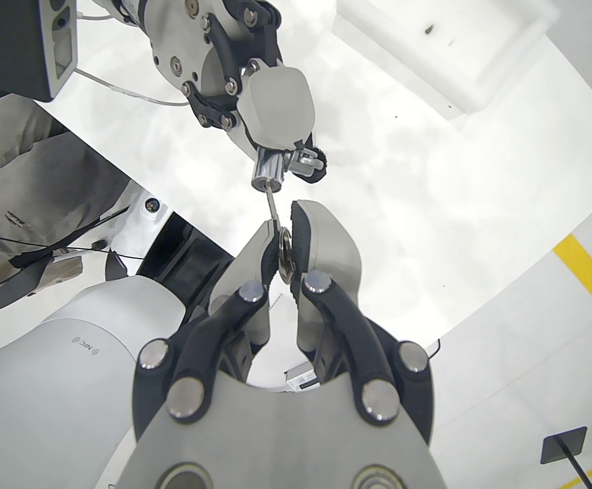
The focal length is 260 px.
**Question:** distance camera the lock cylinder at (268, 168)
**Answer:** The lock cylinder at (268, 168) lies at roughly 0.150 metres from the camera.

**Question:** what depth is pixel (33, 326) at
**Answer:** As far as I can tell, pixel (33, 326) is 1.543 metres from the camera.

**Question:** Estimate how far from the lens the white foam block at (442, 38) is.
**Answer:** From the lens, the white foam block at (442, 38) is about 0.331 metres away.

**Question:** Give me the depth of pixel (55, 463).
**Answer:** The camera depth at pixel (55, 463) is 0.245 metres.

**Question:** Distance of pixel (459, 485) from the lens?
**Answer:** Relative to the camera, pixel (459, 485) sits at a depth of 1.786 metres.

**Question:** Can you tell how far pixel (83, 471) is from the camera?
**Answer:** The depth of pixel (83, 471) is 0.273 metres.

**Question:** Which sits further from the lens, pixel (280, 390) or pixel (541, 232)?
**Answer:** From the camera's viewpoint, the farther of pixel (541, 232) and pixel (280, 390) is pixel (280, 390).

